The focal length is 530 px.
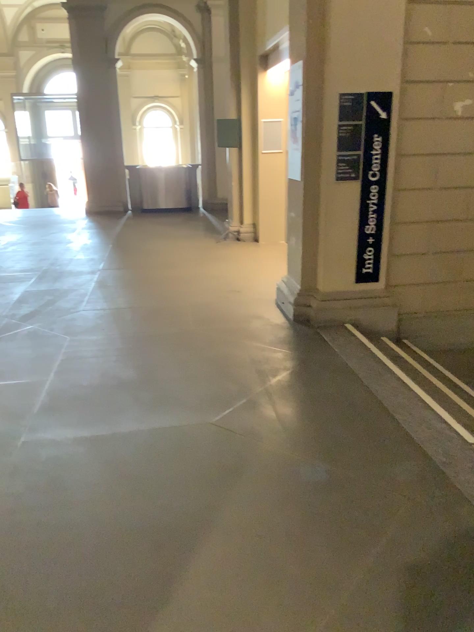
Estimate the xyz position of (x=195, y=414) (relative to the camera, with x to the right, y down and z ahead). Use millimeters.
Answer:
(-237, 612, 3043)

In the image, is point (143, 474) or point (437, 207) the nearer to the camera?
point (143, 474)

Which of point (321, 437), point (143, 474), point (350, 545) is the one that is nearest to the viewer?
point (350, 545)

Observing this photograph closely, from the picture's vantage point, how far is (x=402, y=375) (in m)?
3.59

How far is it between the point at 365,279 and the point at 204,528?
2871 millimetres

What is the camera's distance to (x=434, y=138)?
4344 millimetres

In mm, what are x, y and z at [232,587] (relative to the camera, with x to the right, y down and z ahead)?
(-14, 983, 1854)

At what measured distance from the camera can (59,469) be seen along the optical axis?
101 inches

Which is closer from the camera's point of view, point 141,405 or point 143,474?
point 143,474

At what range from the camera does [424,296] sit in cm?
477

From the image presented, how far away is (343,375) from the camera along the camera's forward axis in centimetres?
350

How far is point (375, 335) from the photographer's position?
4344mm

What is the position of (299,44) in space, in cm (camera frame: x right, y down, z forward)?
(51, -215, 427)

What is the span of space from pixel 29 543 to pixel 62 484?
377 millimetres

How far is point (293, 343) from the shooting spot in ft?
13.4

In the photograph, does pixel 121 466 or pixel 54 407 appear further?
pixel 54 407

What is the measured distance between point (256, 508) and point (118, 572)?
621 mm

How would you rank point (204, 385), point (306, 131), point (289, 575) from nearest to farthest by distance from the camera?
point (289, 575)
point (204, 385)
point (306, 131)

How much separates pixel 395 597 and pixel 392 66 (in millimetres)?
3630

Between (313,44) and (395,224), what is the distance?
5.23 ft

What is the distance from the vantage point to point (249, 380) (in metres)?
3.46

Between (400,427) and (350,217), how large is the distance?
2011 millimetres

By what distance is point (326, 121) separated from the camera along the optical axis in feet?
13.2
